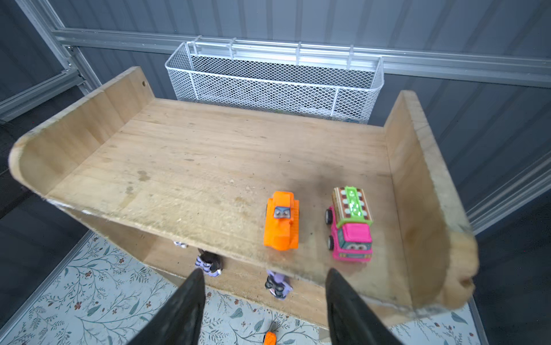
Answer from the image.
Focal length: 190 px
Tell which is farther away: pixel 479,205 or the pink car @ 350,227. Answer in a sentence. I'd go with pixel 479,205.
what depth is the orange car @ 281,220 at
Measure in mm. Answer in a sentence. I'd estimate 158 mm.
Distance of pixel 188,11 from the lens? Measure in mm. Tell me briefly. 407 mm from the camera.
Out of pixel 194,283 and the shelf @ 194,167, which one is the farther away? Answer in a sentence. My answer is the shelf @ 194,167.
How far from the camera would you say pixel 100,13 is? Measure in mm. Tell me briefly. Somewhere near 470 mm.
Judging by depth only, is pixel 131,332 nearer to the viewer than pixel 48,283? Write 1 for yes and 0 for no. 1
Is pixel 71,13 less than 1100 mm out from the lens? Write 1 for yes and 0 for no. 1
